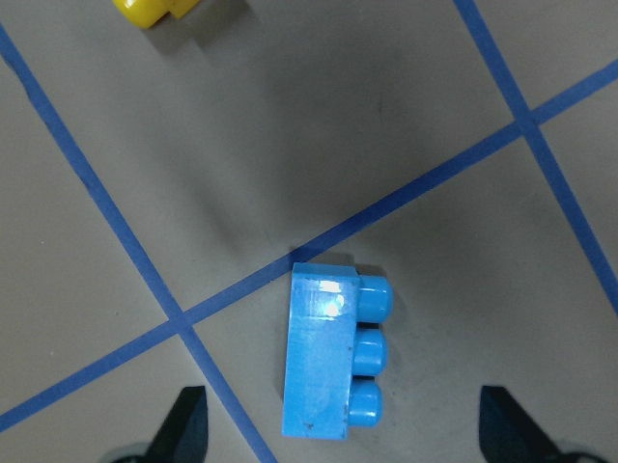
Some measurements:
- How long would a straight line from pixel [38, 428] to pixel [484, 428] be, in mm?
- 280 millimeters.
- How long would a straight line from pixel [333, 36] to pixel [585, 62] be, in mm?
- 145 millimeters.
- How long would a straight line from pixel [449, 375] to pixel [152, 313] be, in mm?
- 189 millimeters.
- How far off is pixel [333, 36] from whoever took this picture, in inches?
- 10.0 inches.
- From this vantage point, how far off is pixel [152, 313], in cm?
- 27.6 centimeters.
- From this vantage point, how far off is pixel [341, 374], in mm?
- 248 millimeters.
